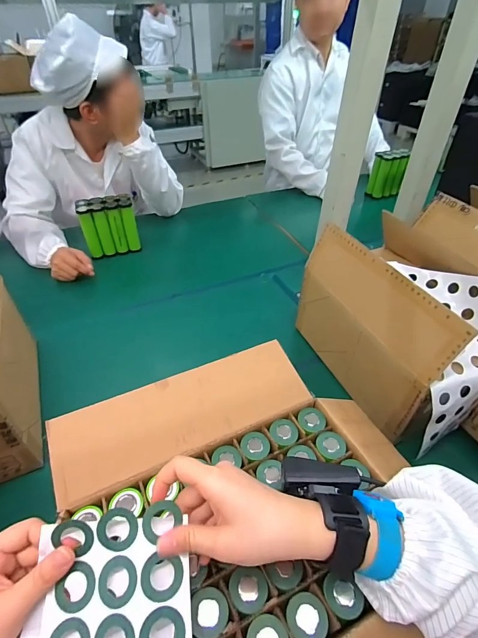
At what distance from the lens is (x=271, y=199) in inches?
49.17

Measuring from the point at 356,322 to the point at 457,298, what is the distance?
0.505 ft

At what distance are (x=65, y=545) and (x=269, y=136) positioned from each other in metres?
1.31

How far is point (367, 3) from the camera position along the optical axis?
0.44 metres

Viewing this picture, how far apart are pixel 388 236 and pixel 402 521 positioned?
0.52 m

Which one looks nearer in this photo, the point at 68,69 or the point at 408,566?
the point at 408,566

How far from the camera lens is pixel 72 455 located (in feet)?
1.15

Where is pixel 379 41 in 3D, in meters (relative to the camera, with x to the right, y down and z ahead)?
(0.192, -0.379, 0.459)

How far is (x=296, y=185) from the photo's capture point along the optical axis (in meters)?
1.25

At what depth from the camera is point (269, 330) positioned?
2.383 feet

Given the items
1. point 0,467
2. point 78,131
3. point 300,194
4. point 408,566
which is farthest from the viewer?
point 300,194

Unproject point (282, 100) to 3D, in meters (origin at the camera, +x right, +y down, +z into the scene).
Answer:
(0.151, -0.760, 1.170)

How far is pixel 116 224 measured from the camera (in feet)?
2.89

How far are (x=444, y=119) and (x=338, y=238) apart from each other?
308 millimetres

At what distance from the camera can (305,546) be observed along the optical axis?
0.804 ft

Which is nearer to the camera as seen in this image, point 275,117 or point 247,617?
point 247,617

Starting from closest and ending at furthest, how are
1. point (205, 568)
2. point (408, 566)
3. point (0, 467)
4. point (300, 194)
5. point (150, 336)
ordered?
point (408, 566) < point (205, 568) < point (0, 467) < point (150, 336) < point (300, 194)

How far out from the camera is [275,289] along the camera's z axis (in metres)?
0.83

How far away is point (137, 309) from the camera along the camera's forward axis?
77.8 cm

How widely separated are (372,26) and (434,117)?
0.24 meters

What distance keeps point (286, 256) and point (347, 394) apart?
1.742ft

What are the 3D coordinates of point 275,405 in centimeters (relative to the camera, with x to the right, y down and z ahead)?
(4.4, 10.4, 40.6)

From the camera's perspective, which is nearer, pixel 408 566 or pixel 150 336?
pixel 408 566
